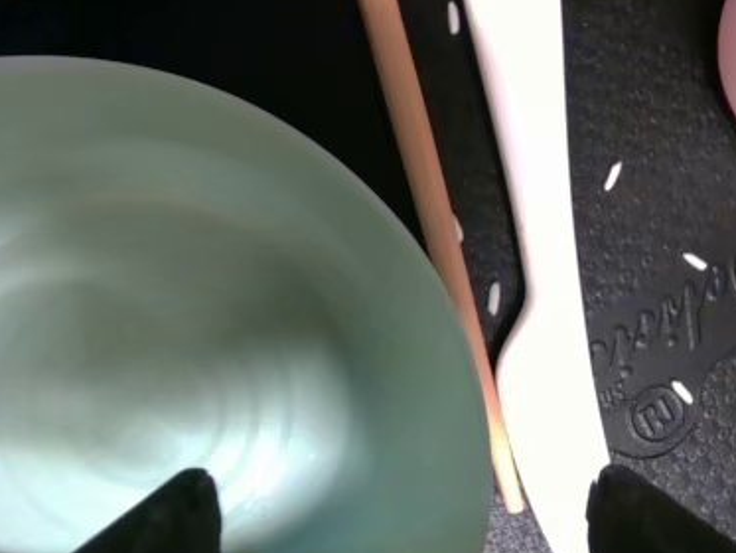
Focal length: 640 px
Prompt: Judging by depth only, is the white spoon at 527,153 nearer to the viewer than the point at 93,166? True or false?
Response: false

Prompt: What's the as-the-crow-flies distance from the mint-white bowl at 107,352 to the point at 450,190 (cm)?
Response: 7.6

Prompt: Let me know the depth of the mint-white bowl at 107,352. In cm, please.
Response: 12.4

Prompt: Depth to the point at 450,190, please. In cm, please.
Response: 13.8

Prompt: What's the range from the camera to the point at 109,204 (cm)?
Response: 10.7

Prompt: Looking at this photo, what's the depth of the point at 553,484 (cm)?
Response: 14.7

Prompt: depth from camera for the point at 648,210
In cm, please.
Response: 14.4

